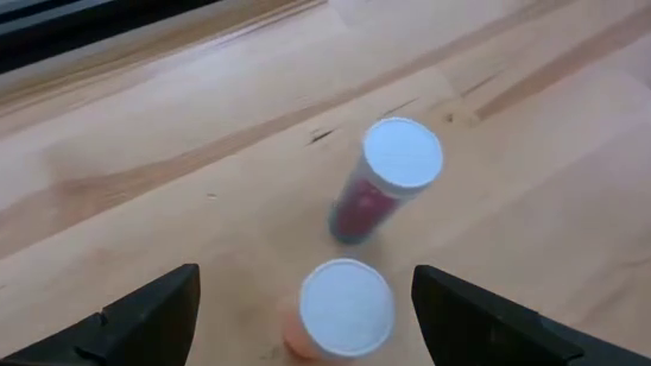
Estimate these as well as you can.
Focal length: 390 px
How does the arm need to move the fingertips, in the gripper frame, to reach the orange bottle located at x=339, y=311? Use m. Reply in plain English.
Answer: Travel 0.006 metres right, 0.003 metres down and 0.009 metres back.
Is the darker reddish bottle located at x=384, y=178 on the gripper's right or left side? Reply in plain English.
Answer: It's right for the darker reddish bottle located at x=384, y=178.
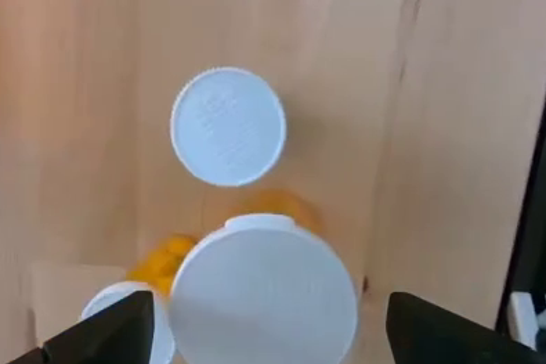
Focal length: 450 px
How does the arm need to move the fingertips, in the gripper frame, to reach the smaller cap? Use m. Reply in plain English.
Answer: Travel 0.013 metres left, 0.044 metres up and 0.008 metres forward.
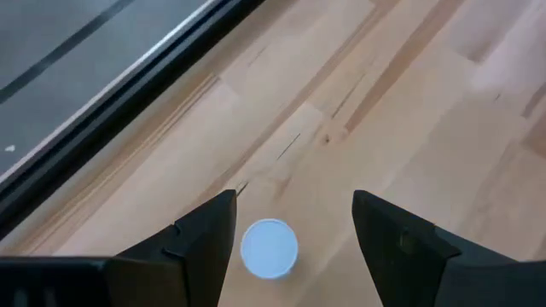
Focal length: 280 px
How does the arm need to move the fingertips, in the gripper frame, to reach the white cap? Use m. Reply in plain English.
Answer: Travel 0.012 metres left, 0.027 metres down and 0.006 metres forward.
